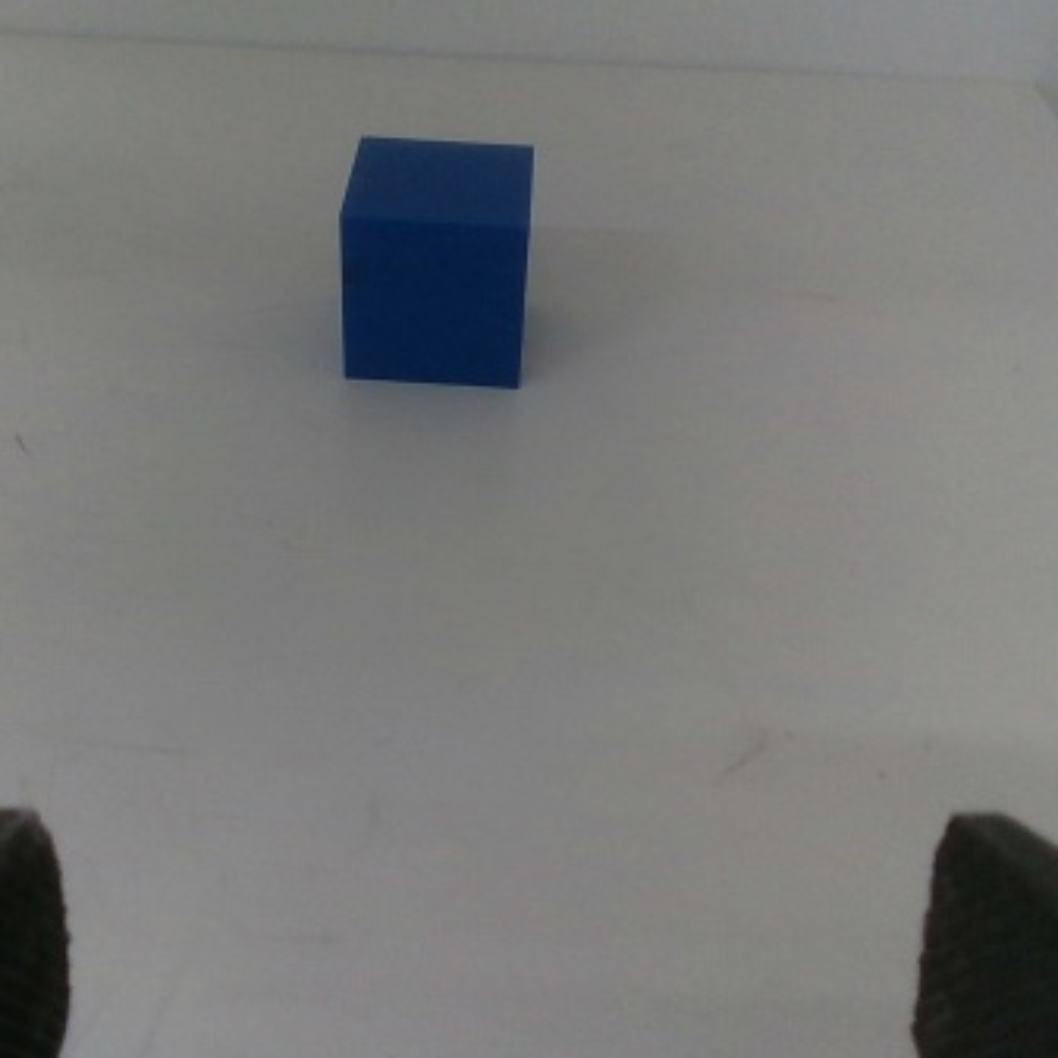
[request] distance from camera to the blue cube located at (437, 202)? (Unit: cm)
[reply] 38.9 cm.
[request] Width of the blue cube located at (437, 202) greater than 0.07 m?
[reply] No.
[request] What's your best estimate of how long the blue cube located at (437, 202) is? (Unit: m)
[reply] 0.072 m.
